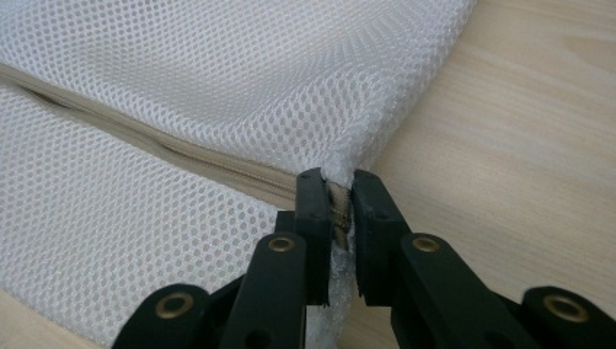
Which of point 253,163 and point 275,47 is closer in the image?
point 253,163

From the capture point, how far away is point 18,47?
0.17m

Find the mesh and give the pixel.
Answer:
[218, 93]

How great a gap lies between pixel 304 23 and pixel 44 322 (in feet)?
0.60

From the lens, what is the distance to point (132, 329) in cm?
5.1

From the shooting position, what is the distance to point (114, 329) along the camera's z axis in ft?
0.37

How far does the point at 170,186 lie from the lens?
0.457 feet

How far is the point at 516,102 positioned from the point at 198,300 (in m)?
0.15

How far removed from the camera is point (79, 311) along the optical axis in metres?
0.12

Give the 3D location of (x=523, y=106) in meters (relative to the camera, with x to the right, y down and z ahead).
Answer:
(0.099, -0.031, 0.143)

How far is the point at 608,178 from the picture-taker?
0.426ft

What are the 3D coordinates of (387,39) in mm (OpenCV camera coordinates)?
(37, -62, 144)

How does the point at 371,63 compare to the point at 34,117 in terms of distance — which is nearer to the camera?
the point at 371,63

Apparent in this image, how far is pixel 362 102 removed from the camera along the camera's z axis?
120 millimetres

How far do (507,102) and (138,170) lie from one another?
175 millimetres

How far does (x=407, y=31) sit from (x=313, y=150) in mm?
74

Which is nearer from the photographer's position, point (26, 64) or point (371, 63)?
point (371, 63)

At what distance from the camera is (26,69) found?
0.16 meters
